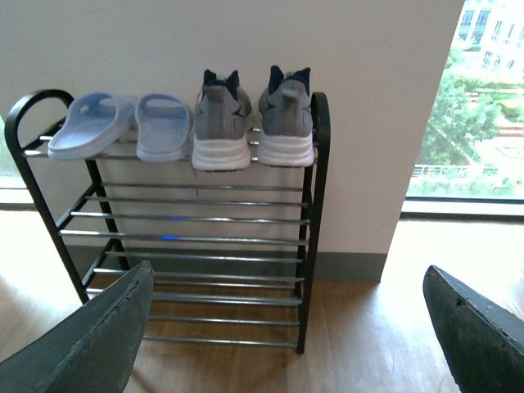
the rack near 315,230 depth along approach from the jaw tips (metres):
0.337
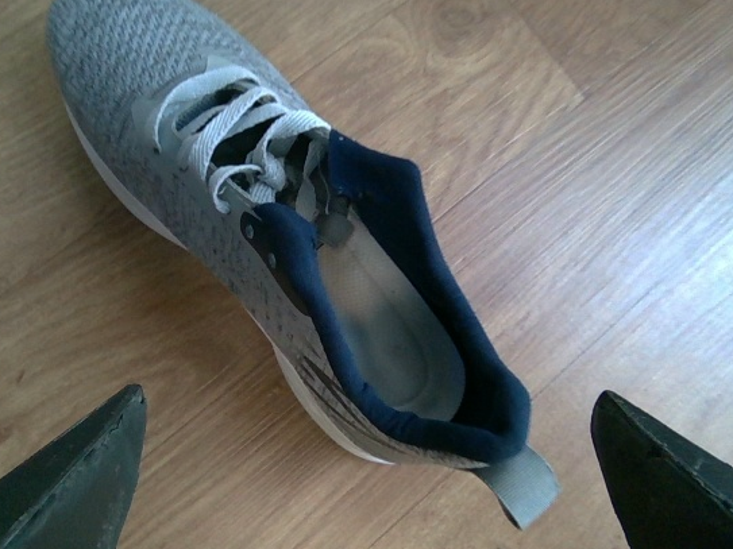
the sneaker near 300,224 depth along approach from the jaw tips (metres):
0.082
